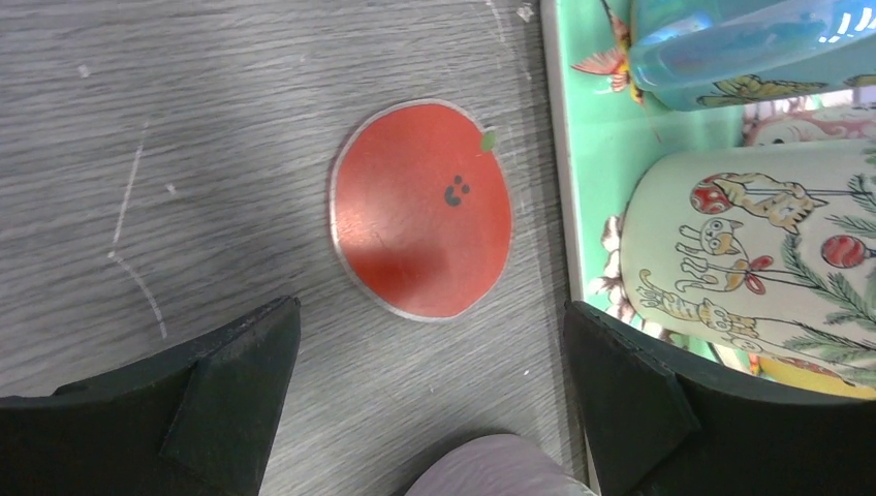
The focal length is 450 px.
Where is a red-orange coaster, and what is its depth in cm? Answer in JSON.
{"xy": [420, 204], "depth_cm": 17.3}
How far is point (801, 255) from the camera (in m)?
0.165
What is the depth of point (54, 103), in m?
0.113
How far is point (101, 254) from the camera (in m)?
0.122
